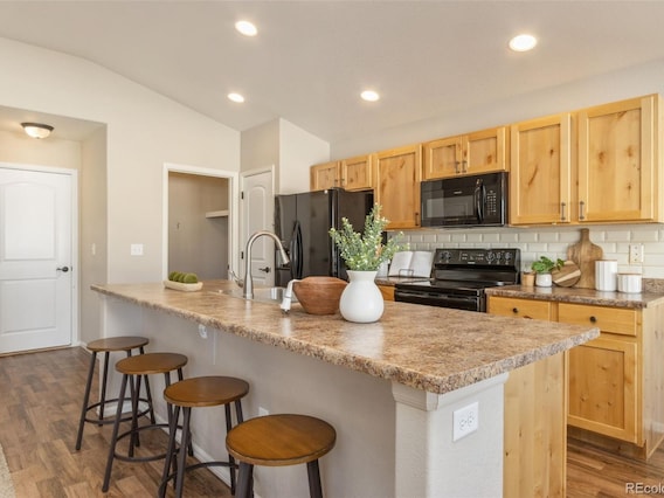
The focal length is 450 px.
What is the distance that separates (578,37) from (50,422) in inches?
164

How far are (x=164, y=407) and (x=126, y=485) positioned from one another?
28.4 inches

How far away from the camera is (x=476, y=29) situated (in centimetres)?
280

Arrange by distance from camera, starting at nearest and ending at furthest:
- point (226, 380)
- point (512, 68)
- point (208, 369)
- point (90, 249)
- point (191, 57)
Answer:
point (226, 380) < point (208, 369) < point (512, 68) < point (191, 57) < point (90, 249)

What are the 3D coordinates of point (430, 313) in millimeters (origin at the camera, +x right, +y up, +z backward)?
(389, -256, -1778)

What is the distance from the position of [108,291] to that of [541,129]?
3.05m

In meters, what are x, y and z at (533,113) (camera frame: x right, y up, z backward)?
(1.52, 1.02, -3.41)

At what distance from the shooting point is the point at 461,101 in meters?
3.71

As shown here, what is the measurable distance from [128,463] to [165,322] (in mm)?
809

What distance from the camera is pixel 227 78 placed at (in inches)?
162

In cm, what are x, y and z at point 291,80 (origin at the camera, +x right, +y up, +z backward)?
(-35, 146, -390)

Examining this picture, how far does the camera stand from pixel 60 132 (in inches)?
190

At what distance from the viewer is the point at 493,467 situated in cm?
121

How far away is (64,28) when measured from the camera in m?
3.75

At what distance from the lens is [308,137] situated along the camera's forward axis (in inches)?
192

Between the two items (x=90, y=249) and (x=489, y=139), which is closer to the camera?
(x=489, y=139)

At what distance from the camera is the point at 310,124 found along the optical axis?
15.4ft

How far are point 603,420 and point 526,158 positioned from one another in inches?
68.2

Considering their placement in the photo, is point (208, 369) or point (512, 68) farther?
point (512, 68)

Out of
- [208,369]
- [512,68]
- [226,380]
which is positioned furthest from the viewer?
[512,68]

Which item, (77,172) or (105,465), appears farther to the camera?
(77,172)

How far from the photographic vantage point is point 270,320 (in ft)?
5.28

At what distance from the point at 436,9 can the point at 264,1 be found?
3.63 feet
